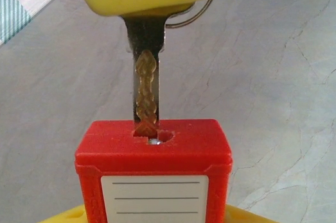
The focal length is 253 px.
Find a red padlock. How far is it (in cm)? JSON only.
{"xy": [153, 188], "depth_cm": 6.3}
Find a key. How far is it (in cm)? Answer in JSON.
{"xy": [146, 91], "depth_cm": 6.7}
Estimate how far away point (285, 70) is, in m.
0.31
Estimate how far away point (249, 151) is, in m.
0.27
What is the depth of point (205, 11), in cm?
41.6
